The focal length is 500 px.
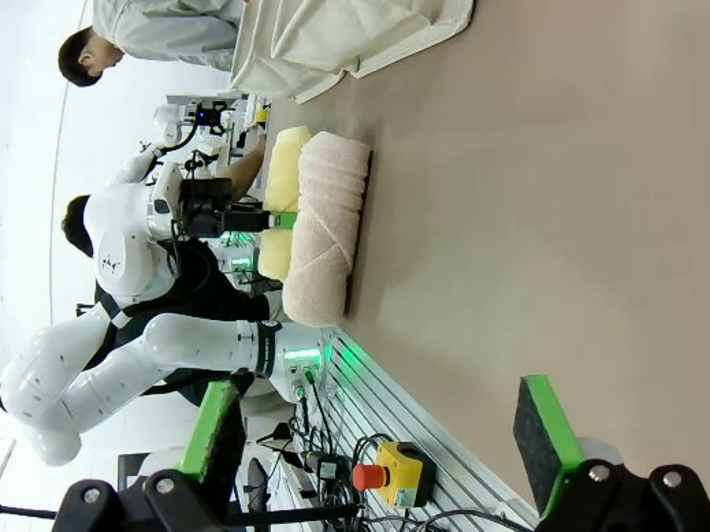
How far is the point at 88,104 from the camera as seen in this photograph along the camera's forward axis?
4.652 metres

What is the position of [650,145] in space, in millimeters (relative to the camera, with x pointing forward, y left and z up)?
(213, -147, 61)

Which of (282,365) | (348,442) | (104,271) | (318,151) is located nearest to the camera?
(318,151)

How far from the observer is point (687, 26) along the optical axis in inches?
7.30

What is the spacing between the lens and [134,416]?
4.470 m

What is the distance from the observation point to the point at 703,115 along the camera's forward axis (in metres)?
0.182

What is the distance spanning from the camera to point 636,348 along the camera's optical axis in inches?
8.54

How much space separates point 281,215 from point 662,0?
570mm

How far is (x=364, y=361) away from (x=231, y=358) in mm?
323

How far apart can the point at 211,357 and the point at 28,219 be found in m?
4.773

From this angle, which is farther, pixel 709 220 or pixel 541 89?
pixel 541 89

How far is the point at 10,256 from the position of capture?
4.428m

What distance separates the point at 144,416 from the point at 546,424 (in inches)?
201.45

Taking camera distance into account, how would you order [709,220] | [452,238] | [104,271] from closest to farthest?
[709,220]
[452,238]
[104,271]

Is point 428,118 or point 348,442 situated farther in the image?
point 348,442

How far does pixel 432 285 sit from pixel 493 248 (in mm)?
86

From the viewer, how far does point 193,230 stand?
700mm

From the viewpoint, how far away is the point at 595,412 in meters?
0.237

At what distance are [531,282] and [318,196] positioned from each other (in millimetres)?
297

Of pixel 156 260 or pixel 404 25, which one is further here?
pixel 156 260

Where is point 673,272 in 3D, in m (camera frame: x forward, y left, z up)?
(0.199, -0.149, -0.003)

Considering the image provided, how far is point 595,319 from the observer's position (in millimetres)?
244

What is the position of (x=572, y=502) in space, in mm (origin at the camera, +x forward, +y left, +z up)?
(83, -42, -47)
